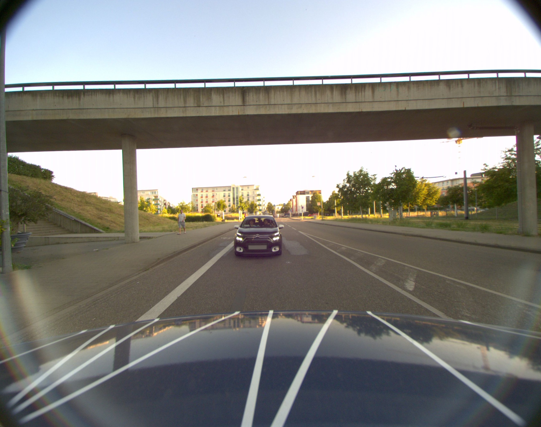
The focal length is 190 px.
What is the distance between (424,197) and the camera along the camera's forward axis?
43.1 m

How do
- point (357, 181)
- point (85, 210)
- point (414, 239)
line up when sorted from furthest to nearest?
point (357, 181), point (85, 210), point (414, 239)

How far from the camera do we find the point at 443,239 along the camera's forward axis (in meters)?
10.4

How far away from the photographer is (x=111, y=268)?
5744 mm

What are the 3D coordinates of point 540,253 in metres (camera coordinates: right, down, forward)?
(9.50, 1.33, 6.70)

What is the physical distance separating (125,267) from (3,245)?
265 cm

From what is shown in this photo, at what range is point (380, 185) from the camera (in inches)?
797

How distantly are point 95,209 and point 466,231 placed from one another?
103ft

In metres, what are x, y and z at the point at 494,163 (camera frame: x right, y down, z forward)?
(27.52, -6.36, 23.45)

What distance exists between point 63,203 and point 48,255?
42.6 ft

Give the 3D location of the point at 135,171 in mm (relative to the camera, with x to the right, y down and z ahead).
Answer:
(-7189, -2348, 10061)

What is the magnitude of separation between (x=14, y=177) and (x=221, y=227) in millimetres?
18262

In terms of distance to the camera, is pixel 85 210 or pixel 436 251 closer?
pixel 436 251

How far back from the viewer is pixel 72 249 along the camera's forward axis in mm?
9381

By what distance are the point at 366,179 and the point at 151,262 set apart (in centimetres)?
2716

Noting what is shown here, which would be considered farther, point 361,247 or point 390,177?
point 390,177

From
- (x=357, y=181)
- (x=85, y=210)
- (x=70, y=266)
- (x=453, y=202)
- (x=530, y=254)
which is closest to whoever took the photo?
(x=70, y=266)

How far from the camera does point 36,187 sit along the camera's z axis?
17133 mm

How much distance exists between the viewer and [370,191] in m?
26.4

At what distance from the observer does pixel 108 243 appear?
35.8ft

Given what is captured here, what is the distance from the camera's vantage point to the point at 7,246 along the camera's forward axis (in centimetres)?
495

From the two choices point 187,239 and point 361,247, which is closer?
point 361,247

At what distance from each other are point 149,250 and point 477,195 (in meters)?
40.3
